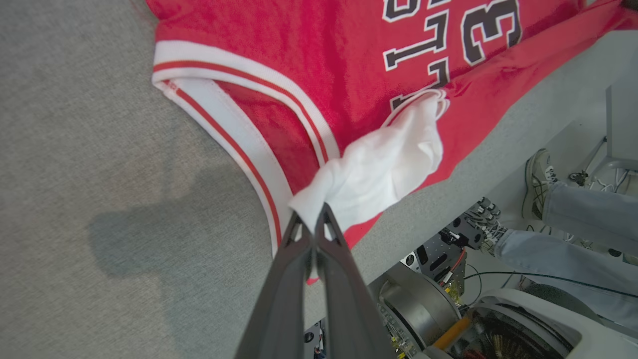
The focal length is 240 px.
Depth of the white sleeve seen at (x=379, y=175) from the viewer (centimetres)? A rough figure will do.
14 centimetres.

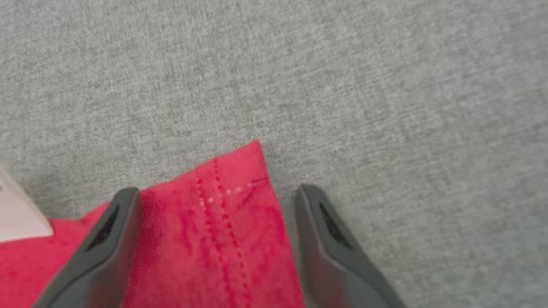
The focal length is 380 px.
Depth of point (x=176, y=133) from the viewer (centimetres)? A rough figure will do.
10 centimetres.

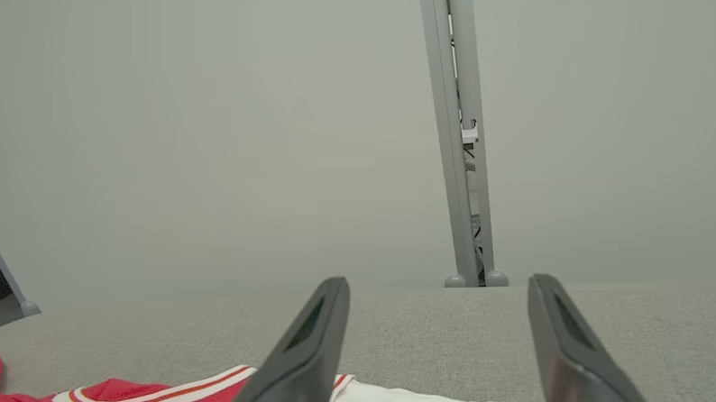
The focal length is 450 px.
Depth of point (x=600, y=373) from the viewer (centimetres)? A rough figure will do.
7 centimetres.

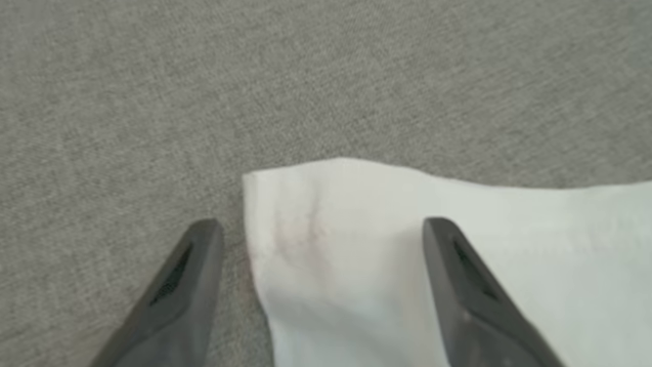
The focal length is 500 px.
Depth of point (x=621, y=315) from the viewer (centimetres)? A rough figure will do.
12 centimetres.

